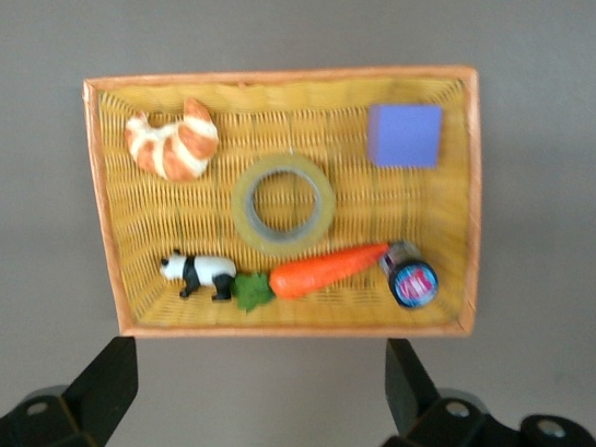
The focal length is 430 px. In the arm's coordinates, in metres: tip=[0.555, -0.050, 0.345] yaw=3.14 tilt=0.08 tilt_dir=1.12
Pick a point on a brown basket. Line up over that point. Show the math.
Brown basket: at (310, 114)
Where the gripper would land: (289, 208)
Error right in the picture ≈ 0.025 m
Error up in the picture ≈ 0.109 m
Picture right, in the arm's axes = (cos(yaw), sin(yaw)) = (cos(3.14), sin(3.14)) = (-1.000, 0.002)
Picture up, in the arm's axes = (-sin(yaw), cos(yaw)) = (-0.002, -1.000)
Move = error right × picture right + error up × picture up = 0.025 × (-1.000, 0.002) + 0.109 × (-0.002, -1.000) = (-0.025, -0.109) m
Target = tip + move = (0.555, -0.050) + (-0.025, -0.109) = (0.530, -0.159) m
Distance to move = √((-0.025)² + (-0.109)²) = 0.112 m
Already lined up (within 0.02 m)? 0.112 ≥ 0.02, so no
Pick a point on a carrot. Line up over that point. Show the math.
Carrot: at (298, 278)
Where the gripper would land: (289, 208)
Error right in the picture ≈ 0.009 m
Error up in the picture ≈ -0.074 m
Picture right, in the arm's axes = (cos(yaw), sin(yaw)) = (cos(3.14), sin(3.14)) = (-1.000, 0.002)
Picture up, in the arm's axes = (-sin(yaw), cos(yaw)) = (-0.002, -1.000)
Move = error right × picture right + error up × picture up = 0.009 × (-1.000, 0.002) + (-0.074) × (-0.002, -1.000) = (-0.009, 0.074) m
Target = tip + move = (0.555, -0.050) + (-0.009, 0.074) = (0.546, 0.024) m
Distance to move = √((-0.009)² + 0.074²) = 0.075 m
Already lined up (within 0.02 m)? 0.075 ≥ 0.02, so no
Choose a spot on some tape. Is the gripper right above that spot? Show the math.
Tape: at (270, 242)
Where the gripper would land: (289, 208)
Error right in the picture ≈ -0.020 m
Error up in the picture ≈ -0.028 m
Picture right, in the arm's axes = (cos(yaw), sin(yaw)) = (cos(3.14), sin(3.14)) = (-1.000, 0.002)
Picture up, in the arm's axes = (-sin(yaw), cos(yaw)) = (-0.002, -1.000)
Move = error right × picture right + error up × picture up = -0.020 × (-1.000, 0.002) + (-0.028) × (-0.002, -1.000) = (0.020, 0.028) m
Target = tip + move = (0.555, -0.050) + (0.020, 0.028) = (0.575, -0.022) m
Distance to move = √(0.020² + 0.028²) = 0.034 m
Lined up (within 0.02 m)? 0.034 ≥ 0.02, so no
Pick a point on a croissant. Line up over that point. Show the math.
Croissant: at (176, 150)
Where the gripper would land: (289, 208)
Error right in the picture ≈ -0.115 m
Error up in the picture ≈ 0.074 m
Picture right, in the arm's axes = (cos(yaw), sin(yaw)) = (cos(3.14), sin(3.14)) = (-1.000, 0.002)
Picture up, in the arm's axes = (-sin(yaw), cos(yaw)) = (-0.002, -1.000)
Move = error right × picture right + error up × picture up = -0.115 × (-1.000, 0.002) + 0.074 × (-0.002, -1.000) = (0.115, -0.074) m
Target = tip + move = (0.555, -0.050) + (0.115, -0.074) = (0.670, -0.124) m
Distance to move = √(0.115² + (-0.074)²) = 0.137 m
Already lined up (within 0.02 m)? 0.137 ≥ 0.02, so no
